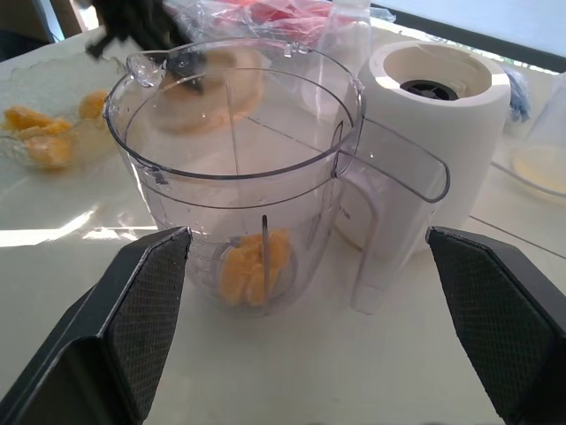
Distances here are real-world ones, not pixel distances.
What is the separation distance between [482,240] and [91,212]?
0.367m

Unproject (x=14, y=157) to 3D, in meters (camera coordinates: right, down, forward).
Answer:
(-0.308, -0.063, 0.400)

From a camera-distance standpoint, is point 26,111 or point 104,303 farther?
point 26,111

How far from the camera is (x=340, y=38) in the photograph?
1.594 feet

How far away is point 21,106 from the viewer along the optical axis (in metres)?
0.422

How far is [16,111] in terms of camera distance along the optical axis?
407mm

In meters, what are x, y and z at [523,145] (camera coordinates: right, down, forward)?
(0.295, -0.080, 0.419)

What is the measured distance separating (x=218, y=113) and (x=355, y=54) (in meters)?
0.325

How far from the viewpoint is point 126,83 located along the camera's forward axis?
18.3cm

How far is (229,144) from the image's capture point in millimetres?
268

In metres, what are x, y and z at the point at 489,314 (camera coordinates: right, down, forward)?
(0.044, 0.021, 0.072)

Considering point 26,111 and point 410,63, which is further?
point 26,111

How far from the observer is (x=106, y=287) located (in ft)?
0.209

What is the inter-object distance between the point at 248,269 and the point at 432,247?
0.580 ft

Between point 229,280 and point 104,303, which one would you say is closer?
point 104,303

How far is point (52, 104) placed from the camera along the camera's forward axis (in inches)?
17.74

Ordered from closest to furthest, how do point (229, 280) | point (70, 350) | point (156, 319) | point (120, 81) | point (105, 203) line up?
point (70, 350) → point (156, 319) → point (120, 81) → point (229, 280) → point (105, 203)

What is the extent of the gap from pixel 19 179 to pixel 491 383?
461mm

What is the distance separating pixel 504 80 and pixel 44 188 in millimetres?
440

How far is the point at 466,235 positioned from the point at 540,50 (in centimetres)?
83.6

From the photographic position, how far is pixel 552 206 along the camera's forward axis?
0.362 meters

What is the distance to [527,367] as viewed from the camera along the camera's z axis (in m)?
0.061

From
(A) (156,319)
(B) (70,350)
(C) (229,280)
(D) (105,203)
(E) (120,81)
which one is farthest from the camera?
(D) (105,203)
